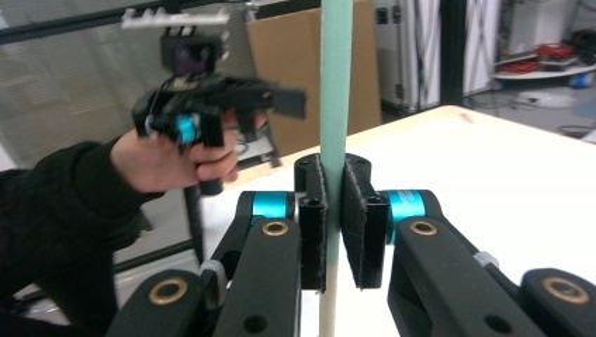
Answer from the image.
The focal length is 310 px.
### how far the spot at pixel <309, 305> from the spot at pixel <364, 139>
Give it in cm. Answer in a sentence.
The estimated distance from the spot at pixel <364, 139> to the spot at pixel <309, 305> is 40.8 centimetres.

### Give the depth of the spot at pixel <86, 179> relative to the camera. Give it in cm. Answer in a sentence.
The camera is separated from the spot at pixel <86, 179> by 30.1 centimetres.

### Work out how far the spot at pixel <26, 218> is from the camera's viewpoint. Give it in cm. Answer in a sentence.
The distance between the lens and the spot at pixel <26, 218> is 29.7 centimetres.

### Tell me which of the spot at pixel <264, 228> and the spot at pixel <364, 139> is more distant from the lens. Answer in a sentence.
Given the spot at pixel <264, 228> and the spot at pixel <364, 139>, the farther one from the lens is the spot at pixel <364, 139>.

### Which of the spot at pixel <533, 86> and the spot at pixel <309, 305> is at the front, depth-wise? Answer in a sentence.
In the comparison between the spot at pixel <533, 86> and the spot at pixel <309, 305>, the closer to the camera is the spot at pixel <309, 305>.

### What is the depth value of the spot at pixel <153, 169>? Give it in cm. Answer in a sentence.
The spot at pixel <153, 169> appears at a camera distance of 30.6 centimetres.

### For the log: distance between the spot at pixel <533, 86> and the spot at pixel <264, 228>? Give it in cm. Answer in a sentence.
The spot at pixel <533, 86> and the spot at pixel <264, 228> sit about 307.0 centimetres from each other.

